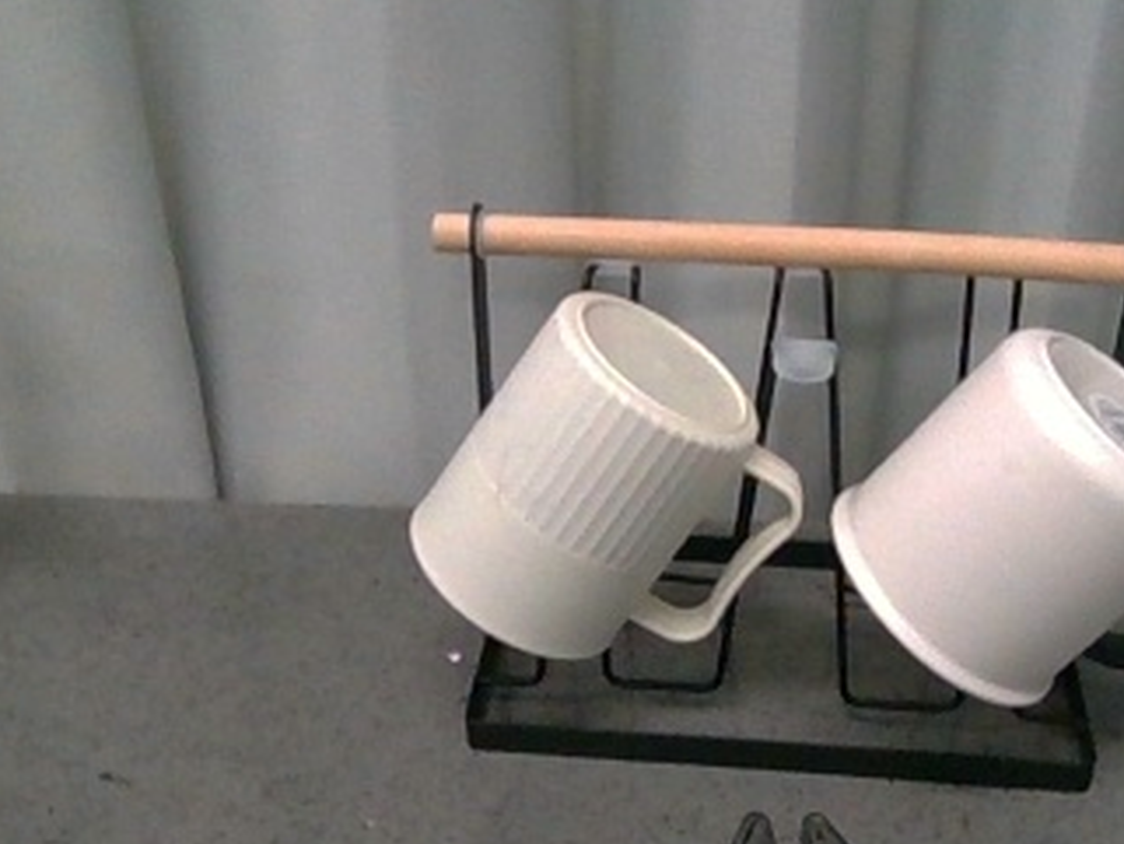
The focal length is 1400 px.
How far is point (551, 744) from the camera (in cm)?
50.2
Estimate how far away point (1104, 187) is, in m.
0.567
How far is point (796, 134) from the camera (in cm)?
54.9
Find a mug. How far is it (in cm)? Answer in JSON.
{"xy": [614, 436], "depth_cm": 41.9}
